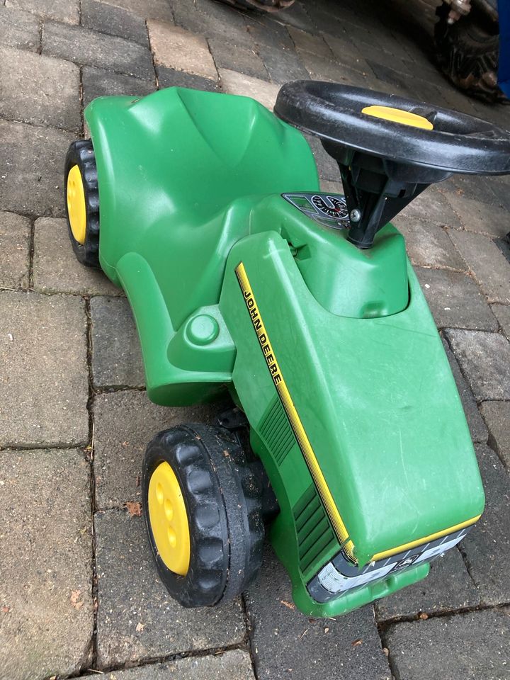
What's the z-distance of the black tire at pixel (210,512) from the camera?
~64.4 cm

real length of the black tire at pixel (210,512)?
~13.8 cm

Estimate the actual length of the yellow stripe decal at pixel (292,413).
~24.1 cm

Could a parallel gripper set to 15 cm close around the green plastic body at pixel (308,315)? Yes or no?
no

